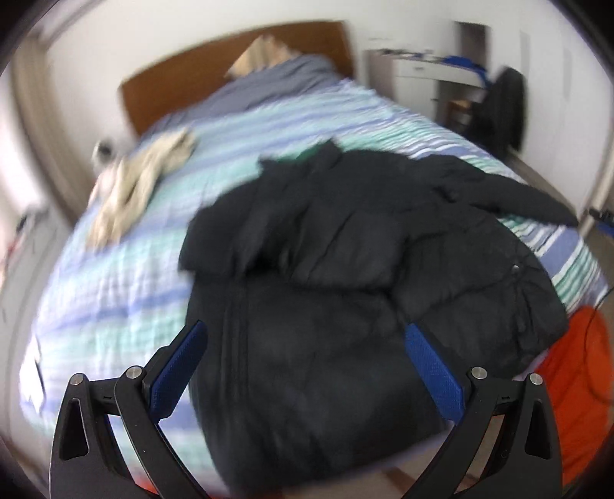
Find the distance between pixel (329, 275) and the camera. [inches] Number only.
11.0
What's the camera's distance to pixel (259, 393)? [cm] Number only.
21.3
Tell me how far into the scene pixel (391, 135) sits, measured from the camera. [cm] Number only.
66.6
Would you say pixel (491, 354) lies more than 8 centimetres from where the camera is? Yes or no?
yes
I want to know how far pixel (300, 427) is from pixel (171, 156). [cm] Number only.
95.2
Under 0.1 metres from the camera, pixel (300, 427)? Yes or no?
no
